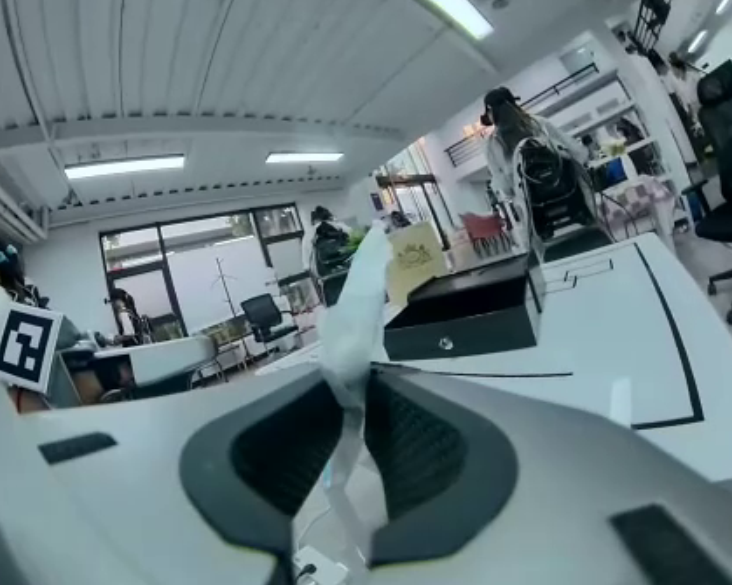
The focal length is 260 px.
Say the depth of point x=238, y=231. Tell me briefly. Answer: Looks like 4.37 metres.
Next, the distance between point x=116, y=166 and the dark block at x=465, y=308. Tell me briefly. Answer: Around 3.10 metres, point to point.
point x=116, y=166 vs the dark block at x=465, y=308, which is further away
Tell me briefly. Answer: I'd go with point x=116, y=166.
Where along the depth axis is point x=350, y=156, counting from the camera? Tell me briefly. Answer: Maybe 4.22 metres.
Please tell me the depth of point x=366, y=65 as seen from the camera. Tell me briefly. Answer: Roughly 2.15 metres.
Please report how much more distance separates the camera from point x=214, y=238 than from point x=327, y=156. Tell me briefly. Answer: I'd say 0.73 metres.
